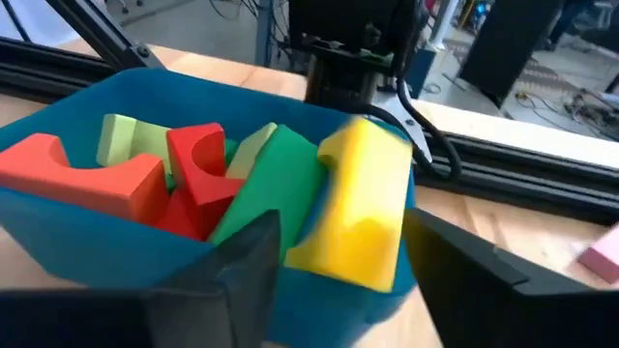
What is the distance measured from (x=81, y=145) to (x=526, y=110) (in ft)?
11.503

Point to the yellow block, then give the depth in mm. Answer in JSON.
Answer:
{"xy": [360, 202], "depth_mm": 101}

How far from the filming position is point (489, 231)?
0.235 m

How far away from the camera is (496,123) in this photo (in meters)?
0.399

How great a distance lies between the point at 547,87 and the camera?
3.376m

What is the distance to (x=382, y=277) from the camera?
0.313 feet

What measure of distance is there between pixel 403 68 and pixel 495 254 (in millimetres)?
187

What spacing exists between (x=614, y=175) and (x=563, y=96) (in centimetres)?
388.0

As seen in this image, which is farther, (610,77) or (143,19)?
(610,77)

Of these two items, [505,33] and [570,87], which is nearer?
[505,33]

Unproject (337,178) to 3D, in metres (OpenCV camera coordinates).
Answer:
(0.010, 0.002, 0.106)

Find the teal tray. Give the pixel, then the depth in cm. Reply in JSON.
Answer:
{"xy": [88, 246], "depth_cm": 12.3}

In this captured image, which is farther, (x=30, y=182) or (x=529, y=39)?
(x=529, y=39)

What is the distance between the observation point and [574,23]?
3728 mm

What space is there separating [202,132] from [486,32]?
3.424 metres

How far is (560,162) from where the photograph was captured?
29.4cm

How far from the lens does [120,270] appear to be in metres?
0.131

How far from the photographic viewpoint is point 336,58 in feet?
0.739

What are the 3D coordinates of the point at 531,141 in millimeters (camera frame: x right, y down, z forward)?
(265, -35, 369)
